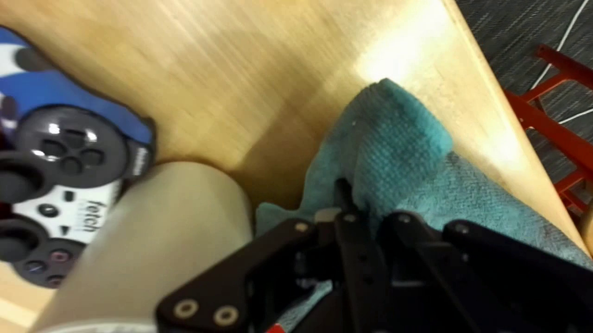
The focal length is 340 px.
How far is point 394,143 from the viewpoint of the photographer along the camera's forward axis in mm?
140

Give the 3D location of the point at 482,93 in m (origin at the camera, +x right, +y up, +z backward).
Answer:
(0.113, 0.045, -0.207)

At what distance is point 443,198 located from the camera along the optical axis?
0.20 metres

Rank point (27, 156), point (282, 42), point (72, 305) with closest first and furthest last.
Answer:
point (72, 305) → point (27, 156) → point (282, 42)

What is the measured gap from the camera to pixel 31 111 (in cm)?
14.8

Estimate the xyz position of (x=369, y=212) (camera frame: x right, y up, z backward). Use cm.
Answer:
(2.9, -1.8, -13.8)

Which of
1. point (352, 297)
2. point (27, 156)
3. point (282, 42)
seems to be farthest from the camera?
point (282, 42)

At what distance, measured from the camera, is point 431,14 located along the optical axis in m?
0.18

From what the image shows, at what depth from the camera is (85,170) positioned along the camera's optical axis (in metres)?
0.16

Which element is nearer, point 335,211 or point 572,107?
point 335,211

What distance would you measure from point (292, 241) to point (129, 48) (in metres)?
0.14

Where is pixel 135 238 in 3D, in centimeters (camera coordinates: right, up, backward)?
(-7.1, -3.1, -15.0)

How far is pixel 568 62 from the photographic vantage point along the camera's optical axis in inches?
42.55

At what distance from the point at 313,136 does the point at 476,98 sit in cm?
10.2

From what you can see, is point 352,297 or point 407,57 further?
point 407,57

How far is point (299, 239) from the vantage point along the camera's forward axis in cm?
11.1

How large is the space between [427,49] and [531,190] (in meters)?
0.15

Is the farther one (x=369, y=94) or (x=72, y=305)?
(x=369, y=94)

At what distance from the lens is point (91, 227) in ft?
0.63

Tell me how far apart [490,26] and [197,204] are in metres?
1.29

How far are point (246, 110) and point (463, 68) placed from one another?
0.423ft

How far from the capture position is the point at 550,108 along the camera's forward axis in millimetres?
1312

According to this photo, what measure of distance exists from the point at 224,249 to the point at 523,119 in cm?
104.0
